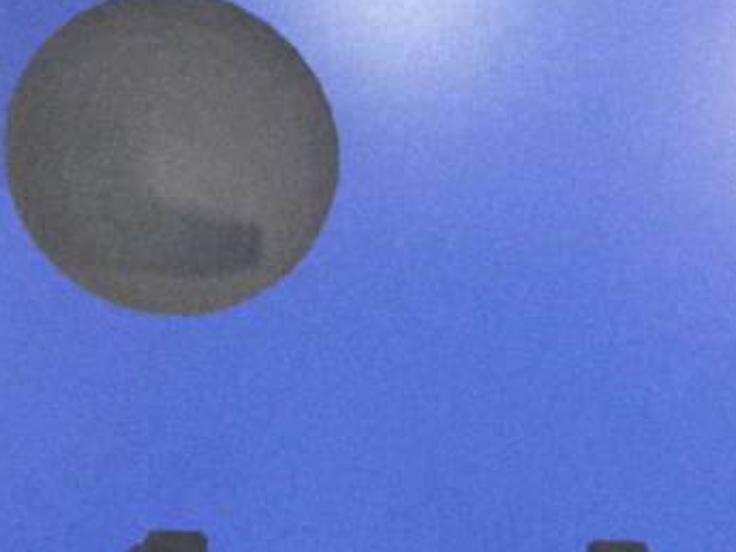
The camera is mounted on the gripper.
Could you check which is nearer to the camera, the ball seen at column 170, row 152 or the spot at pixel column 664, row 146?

the ball seen at column 170, row 152

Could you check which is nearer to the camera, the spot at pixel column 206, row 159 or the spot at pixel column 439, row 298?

the spot at pixel column 206, row 159

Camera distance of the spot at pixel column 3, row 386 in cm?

24.2 cm

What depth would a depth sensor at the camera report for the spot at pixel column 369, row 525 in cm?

25.1 cm

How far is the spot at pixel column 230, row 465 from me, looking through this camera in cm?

24.6 cm

